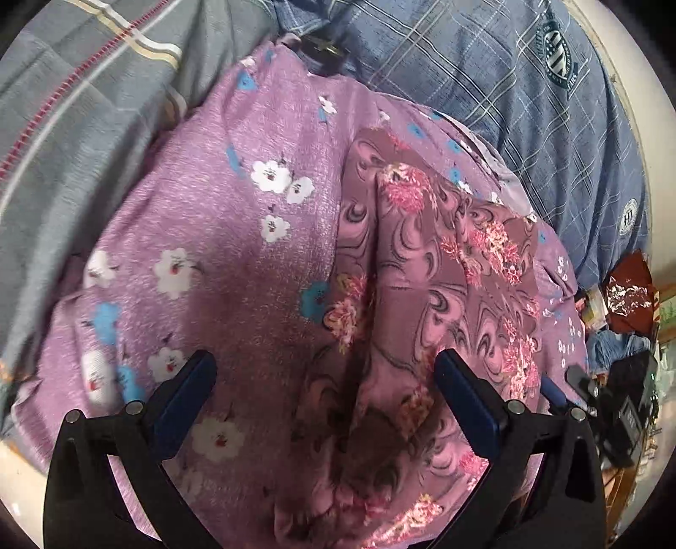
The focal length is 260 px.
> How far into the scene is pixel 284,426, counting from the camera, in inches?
About 4.2 in.
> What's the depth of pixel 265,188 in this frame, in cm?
Approximately 13.8 cm.
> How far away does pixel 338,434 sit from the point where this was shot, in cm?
It's about 10.6 cm away.
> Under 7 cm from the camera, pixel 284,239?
No
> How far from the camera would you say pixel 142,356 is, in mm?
It's 84 mm away.
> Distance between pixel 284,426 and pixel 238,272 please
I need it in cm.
The distance is about 7.7 cm.
